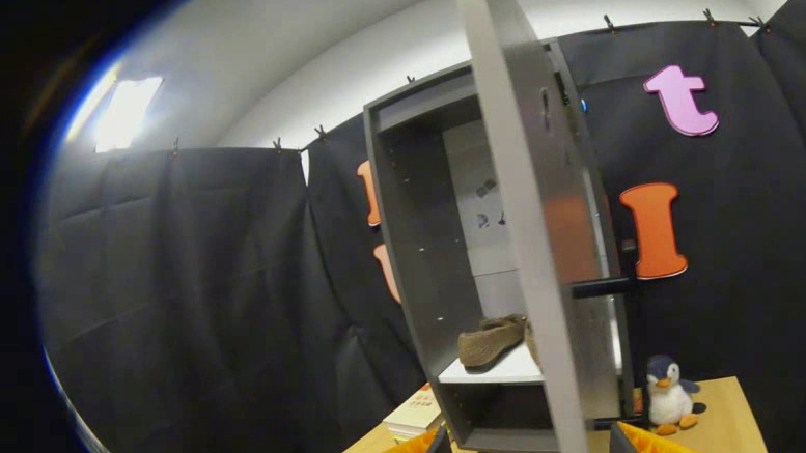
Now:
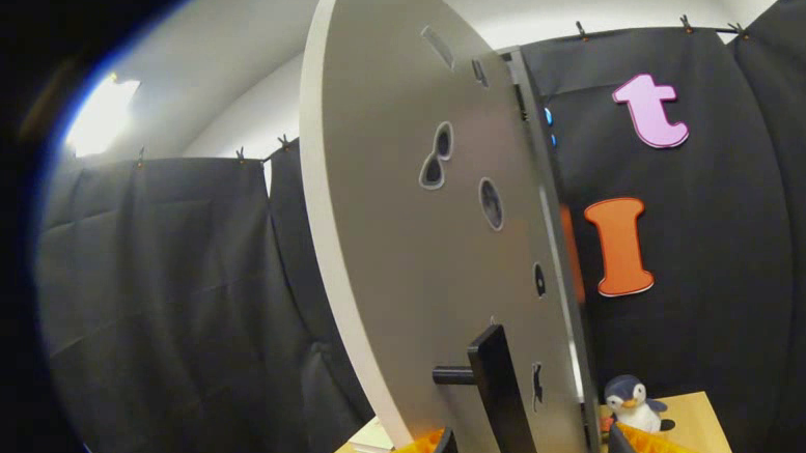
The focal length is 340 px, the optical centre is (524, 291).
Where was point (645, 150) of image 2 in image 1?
[678, 138]
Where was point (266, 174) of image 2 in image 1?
[303, 163]
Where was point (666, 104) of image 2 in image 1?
[695, 93]
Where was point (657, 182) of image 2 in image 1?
[689, 169]
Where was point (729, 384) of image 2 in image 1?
[761, 368]
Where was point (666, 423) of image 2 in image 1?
[697, 406]
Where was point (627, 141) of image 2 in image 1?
[659, 129]
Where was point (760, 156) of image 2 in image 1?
[787, 144]
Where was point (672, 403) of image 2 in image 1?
[704, 386]
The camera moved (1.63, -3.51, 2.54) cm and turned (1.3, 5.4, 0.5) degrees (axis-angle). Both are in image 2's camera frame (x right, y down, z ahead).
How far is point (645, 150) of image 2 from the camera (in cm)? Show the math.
In image 1: (678, 138)
Lens distortion: too large to triangulate
Depth ≈ 78.2 cm
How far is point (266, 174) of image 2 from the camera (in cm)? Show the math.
In image 1: (303, 163)
Lens distortion: too large to triangulate
Depth ≈ 106.1 cm
